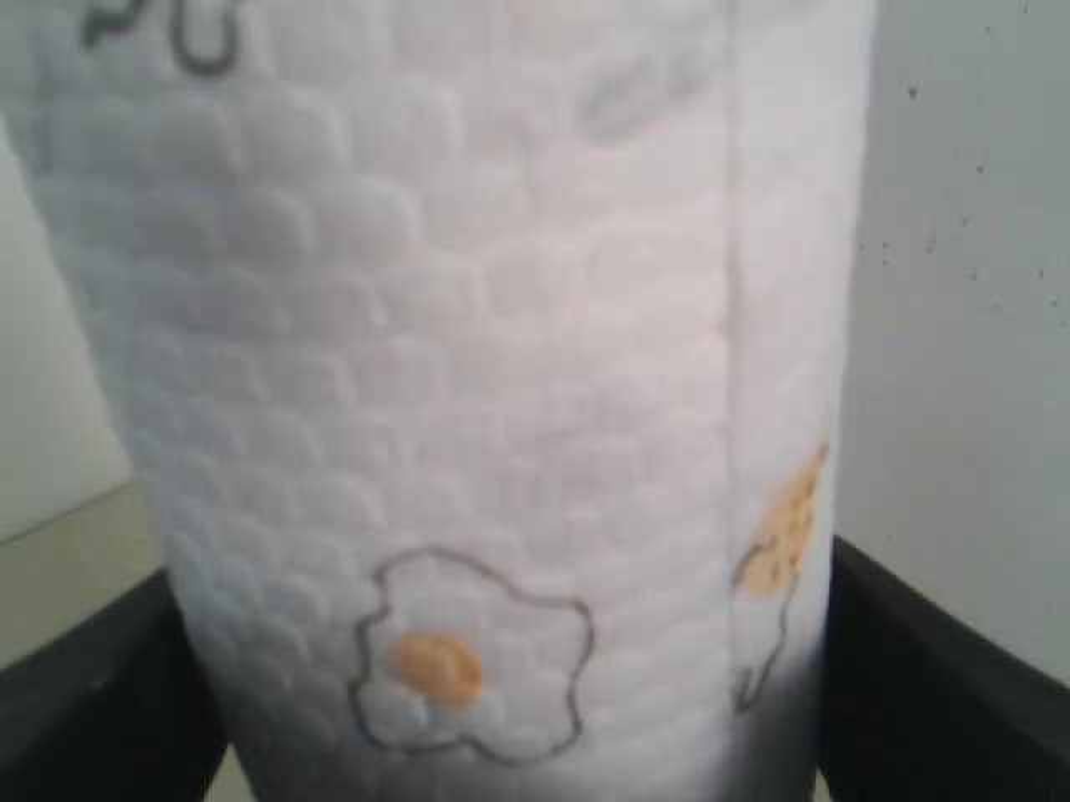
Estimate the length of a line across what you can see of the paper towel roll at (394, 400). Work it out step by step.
True span ≈ 6.5 cm
Endpoints: (109, 400), (836, 400)
Span in the image = 836 - 109 = 727 px
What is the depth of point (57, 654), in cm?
8.1
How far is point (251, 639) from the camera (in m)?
0.076
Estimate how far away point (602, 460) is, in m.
0.064
